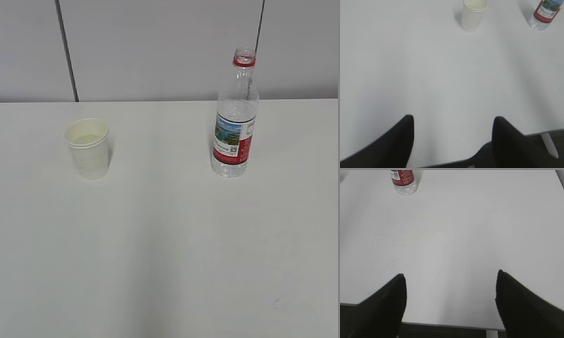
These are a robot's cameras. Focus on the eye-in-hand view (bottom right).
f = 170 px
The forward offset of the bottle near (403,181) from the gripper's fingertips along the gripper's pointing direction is 401 millimeters.
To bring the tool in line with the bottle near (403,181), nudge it left.
